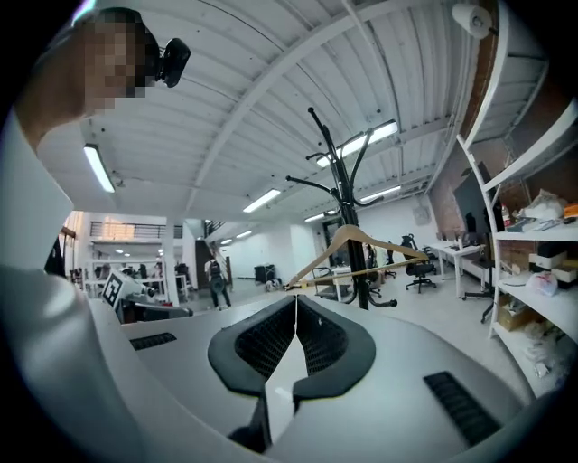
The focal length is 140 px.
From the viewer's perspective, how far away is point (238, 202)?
3632 millimetres

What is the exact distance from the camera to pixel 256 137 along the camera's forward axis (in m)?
1.71

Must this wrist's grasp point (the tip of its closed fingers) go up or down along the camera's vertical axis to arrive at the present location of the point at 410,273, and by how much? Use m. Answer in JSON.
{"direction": "down", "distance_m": 0.868}

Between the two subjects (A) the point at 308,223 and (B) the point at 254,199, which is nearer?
(B) the point at 254,199

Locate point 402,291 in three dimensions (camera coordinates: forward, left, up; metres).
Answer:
(2.372, -2.370, -1.347)

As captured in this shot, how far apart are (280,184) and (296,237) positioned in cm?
206.0

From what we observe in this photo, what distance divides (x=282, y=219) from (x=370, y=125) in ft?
12.16

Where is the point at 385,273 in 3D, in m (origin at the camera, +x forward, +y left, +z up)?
(3.783, -2.913, -1.388)

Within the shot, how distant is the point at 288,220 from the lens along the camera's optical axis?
15.267ft

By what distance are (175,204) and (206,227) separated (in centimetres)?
183.2

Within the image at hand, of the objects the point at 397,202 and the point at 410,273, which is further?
the point at 397,202

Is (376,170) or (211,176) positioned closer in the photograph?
(211,176)

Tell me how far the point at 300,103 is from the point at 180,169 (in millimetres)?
2286

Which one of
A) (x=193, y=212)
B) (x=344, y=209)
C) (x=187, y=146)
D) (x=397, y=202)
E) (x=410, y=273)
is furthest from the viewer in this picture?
(x=397, y=202)

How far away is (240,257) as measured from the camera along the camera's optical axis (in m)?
5.27

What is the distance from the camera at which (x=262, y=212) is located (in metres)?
4.57

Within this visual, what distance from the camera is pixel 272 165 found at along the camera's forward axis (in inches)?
95.99

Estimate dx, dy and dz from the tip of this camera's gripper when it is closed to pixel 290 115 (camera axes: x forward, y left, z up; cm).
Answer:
(133.4, 4.2, 152.5)

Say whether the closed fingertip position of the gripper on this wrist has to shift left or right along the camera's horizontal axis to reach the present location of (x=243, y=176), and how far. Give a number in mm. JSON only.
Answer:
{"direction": "left", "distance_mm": 1042}

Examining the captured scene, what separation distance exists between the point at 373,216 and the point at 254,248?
185.38 inches

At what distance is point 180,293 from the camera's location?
3127 millimetres

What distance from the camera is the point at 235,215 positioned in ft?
13.79

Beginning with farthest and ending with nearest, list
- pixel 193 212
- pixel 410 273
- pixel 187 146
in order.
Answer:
pixel 193 212, pixel 410 273, pixel 187 146

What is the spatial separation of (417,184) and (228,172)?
5461 millimetres

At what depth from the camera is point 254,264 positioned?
16.374 ft

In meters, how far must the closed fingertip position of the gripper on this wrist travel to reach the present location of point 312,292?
4.11

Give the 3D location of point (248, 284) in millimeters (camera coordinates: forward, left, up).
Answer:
(4876, 1740, -2079)
